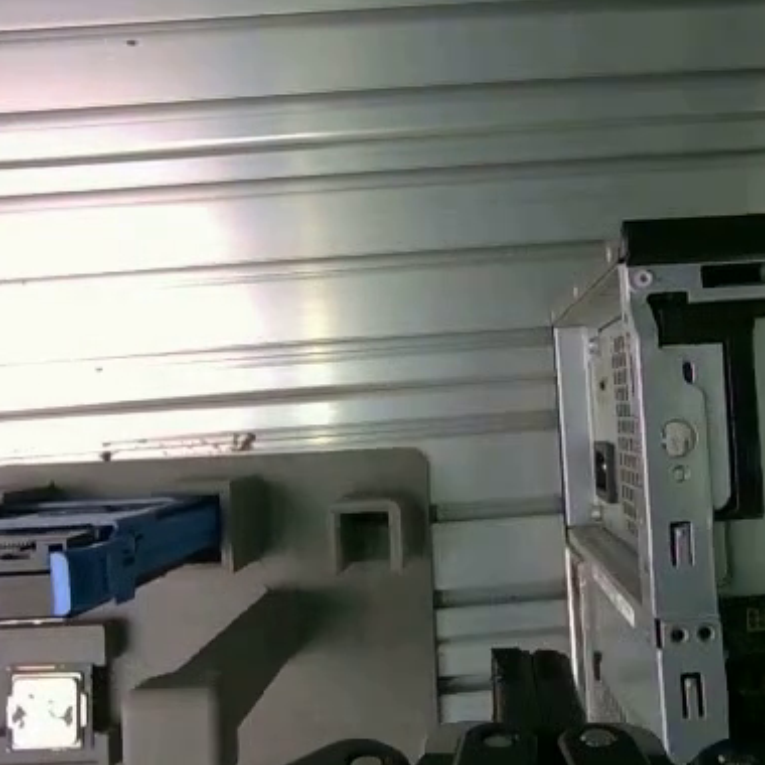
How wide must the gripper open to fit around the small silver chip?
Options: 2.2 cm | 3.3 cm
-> 3.3 cm
